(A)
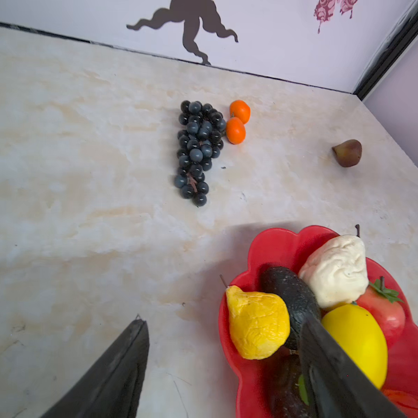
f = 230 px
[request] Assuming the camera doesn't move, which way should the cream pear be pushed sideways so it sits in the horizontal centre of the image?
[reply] Left.
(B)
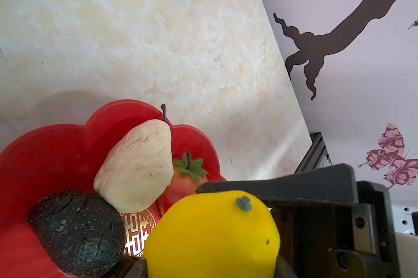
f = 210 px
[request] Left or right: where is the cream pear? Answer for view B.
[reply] Left.
